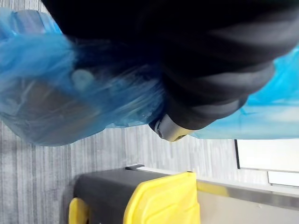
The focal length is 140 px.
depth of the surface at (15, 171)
Looks like 47.3 centimeters.
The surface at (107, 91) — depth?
8.2 centimeters.
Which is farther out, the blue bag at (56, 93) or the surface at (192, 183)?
The surface at (192, 183) is deeper.
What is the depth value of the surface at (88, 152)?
Depth: 65.3 centimeters.
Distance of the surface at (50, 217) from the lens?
52.5 centimeters from the camera.
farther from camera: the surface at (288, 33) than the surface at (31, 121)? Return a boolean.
false
